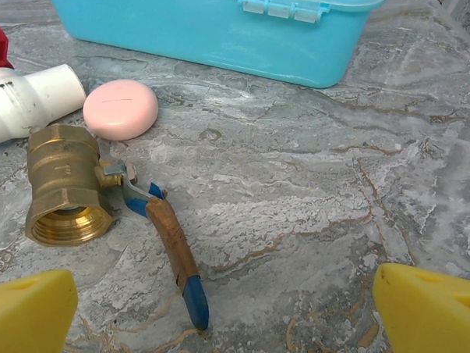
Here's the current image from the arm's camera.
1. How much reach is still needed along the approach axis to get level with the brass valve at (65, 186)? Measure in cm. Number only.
5.8
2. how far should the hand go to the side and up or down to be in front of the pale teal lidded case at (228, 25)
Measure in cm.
0.5 to the right, 7.0 up
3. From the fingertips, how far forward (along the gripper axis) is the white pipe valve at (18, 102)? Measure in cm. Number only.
11.2
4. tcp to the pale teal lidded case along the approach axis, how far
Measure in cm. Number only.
16.4
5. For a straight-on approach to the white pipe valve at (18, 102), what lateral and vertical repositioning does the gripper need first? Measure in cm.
12.3 to the left, 2.9 up
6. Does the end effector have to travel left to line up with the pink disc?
Yes.
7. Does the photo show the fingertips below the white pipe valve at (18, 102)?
Yes.
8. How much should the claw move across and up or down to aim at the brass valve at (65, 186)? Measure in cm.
7.6 to the left, 0.1 up
